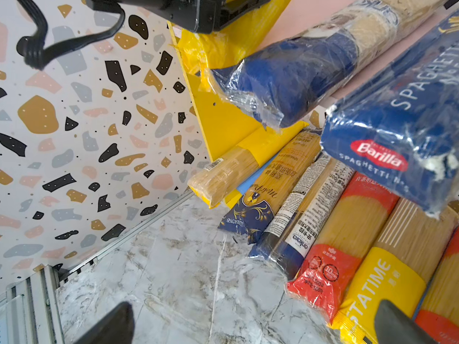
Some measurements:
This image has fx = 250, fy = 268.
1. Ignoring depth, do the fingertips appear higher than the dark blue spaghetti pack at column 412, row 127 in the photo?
no
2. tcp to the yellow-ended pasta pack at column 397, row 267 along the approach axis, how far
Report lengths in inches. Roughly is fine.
7 in
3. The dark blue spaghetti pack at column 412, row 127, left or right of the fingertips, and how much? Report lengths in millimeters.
right 69 mm
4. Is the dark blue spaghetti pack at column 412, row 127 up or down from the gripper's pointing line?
up
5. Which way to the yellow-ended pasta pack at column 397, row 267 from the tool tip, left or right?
right
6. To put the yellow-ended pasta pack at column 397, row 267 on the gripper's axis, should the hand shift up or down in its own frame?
down
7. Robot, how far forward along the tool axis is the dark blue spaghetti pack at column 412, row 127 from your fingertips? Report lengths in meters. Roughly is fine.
0.04 m
